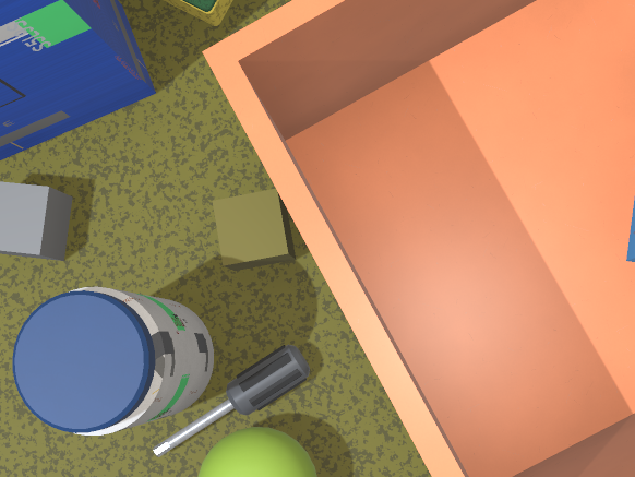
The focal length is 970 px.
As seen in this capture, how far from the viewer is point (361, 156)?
0.58 m

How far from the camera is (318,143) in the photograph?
587mm

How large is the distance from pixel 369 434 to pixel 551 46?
9.96 inches

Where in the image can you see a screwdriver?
(250, 391)

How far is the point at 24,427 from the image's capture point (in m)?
0.59

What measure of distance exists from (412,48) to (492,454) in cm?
23.5

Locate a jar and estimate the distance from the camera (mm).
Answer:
[110,360], 440 mm

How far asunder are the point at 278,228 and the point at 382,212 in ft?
0.23

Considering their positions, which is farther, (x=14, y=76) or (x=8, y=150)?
(x=8, y=150)

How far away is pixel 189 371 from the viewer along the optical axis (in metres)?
0.51

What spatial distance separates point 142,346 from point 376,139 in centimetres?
21.5

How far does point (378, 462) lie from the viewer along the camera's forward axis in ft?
1.86

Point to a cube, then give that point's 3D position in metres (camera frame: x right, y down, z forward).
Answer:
(253, 230), at (-0.036, -0.004, 0.549)

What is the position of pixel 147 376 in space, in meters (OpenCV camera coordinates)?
(-0.078, 0.063, 0.440)

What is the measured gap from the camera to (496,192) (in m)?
0.57

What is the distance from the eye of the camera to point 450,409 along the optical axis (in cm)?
56.3

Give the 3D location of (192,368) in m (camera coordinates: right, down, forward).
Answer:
(-0.067, 0.070, 0.519)

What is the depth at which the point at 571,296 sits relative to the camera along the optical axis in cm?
56.4
